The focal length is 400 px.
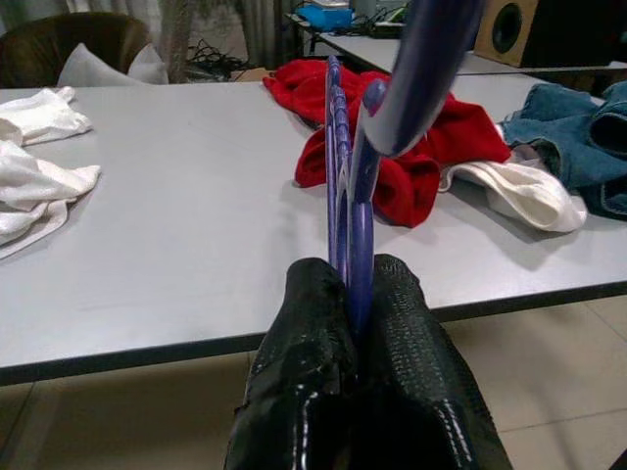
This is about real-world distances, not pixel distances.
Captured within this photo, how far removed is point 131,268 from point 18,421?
937mm

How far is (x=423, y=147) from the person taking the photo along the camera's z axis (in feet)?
1.264

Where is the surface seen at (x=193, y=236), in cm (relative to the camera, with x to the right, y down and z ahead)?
(-10.2, 0.3, 34.6)

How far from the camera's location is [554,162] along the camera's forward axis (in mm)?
383

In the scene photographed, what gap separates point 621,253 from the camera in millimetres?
333

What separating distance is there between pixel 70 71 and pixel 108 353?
1513 millimetres

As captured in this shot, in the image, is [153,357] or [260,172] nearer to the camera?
[153,357]

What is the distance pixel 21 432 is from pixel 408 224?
104.1 centimetres

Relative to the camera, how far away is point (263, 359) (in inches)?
2.46

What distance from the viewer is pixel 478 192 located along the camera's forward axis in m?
0.421

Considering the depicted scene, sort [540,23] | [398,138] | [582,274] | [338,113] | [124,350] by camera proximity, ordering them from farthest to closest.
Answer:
[540,23] → [582,274] → [124,350] → [338,113] → [398,138]

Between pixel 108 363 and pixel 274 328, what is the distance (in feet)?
0.709

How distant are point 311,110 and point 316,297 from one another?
21.95 inches

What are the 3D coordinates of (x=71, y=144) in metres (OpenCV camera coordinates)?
(-0.321, -0.119, 0.532)

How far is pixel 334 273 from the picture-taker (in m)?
0.078

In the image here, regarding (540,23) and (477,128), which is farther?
(540,23)

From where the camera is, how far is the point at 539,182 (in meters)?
0.335

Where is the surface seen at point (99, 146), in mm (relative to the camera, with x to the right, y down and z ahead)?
(-280, -115, 526)

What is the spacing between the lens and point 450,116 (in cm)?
39.5

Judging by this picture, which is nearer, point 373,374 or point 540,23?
point 373,374

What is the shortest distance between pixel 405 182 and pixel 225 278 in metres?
0.164

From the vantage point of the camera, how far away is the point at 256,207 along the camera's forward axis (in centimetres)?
39.2

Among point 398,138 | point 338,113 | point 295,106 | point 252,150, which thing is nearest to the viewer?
point 398,138
